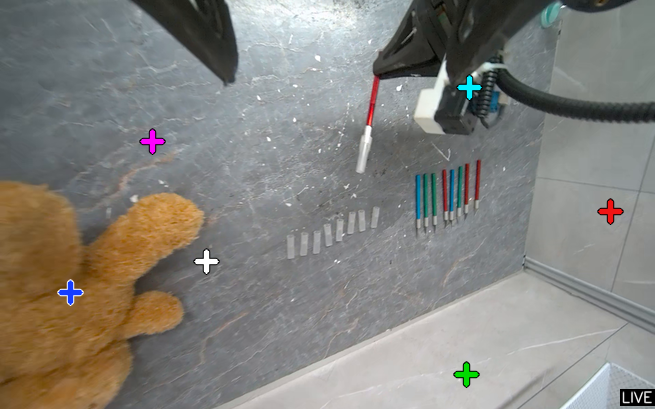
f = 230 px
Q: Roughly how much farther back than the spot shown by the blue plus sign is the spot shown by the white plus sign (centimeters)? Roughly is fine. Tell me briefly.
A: Around 12cm deeper.
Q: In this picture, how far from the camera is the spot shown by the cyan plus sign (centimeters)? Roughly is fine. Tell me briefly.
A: It's 17cm away.
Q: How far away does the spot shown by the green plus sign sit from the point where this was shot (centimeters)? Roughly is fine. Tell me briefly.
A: Roughly 47cm.
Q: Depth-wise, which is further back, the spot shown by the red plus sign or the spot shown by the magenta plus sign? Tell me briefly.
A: The spot shown by the red plus sign is the more distant one.
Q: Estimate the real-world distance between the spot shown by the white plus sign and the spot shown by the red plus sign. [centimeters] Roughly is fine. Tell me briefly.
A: I get 95cm.
